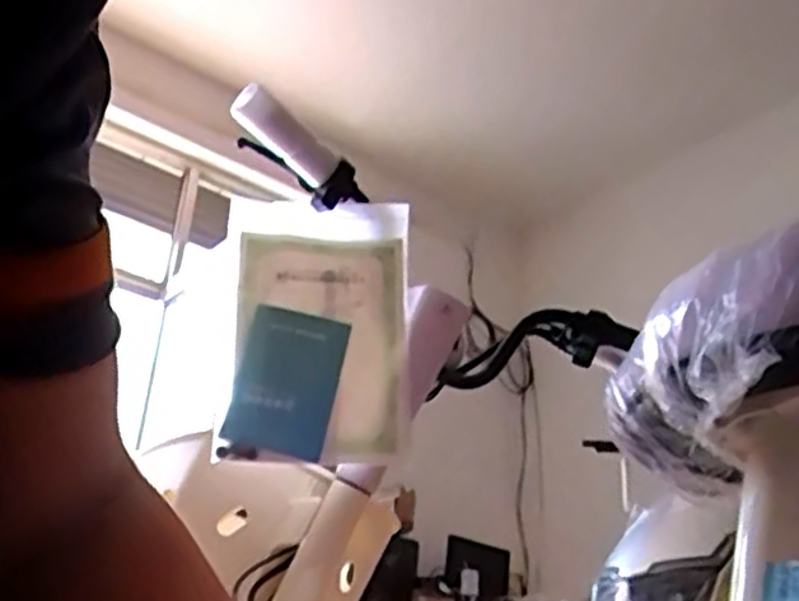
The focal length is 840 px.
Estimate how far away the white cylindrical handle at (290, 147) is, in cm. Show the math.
Endpoints: (240, 91), (368, 202)
True size ≈ 21.4 cm
Size in the image = √((368 − 240)² + (202 − 91)²) = 169 px
Distance from the camera = focal length × true size / size in the image = 840 × 21.4 / 169 = 106.4 cm
